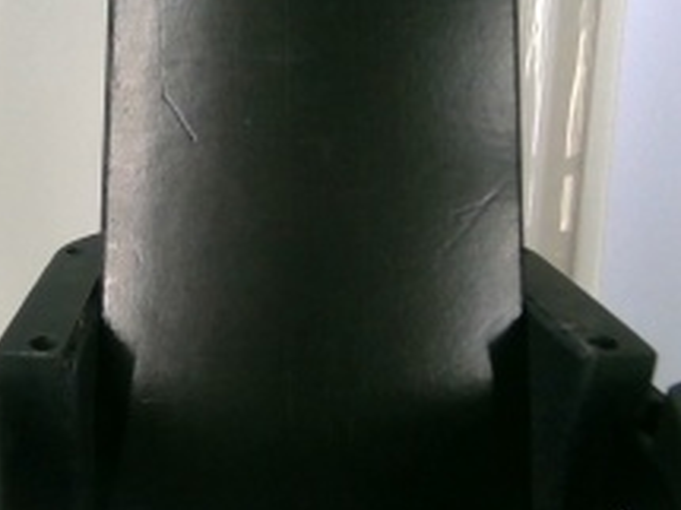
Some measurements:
the spot at pixel (422, 318) depth ... 8cm
sensor-to-spot at pixel (150, 90) distance ... 8cm
distance from camera to the spot at pixel (36, 4) ... 18cm
the spot at pixel (23, 134)-the spot at pixel (511, 413) closer to camera ... the spot at pixel (511, 413)
camera-to-spot at pixel (568, 299) distance ... 9cm
the spot at pixel (369, 251) depth (from camera) ... 8cm
3D distance between the spot at pixel (36, 4) and the spot at pixel (369, 251) ... 15cm
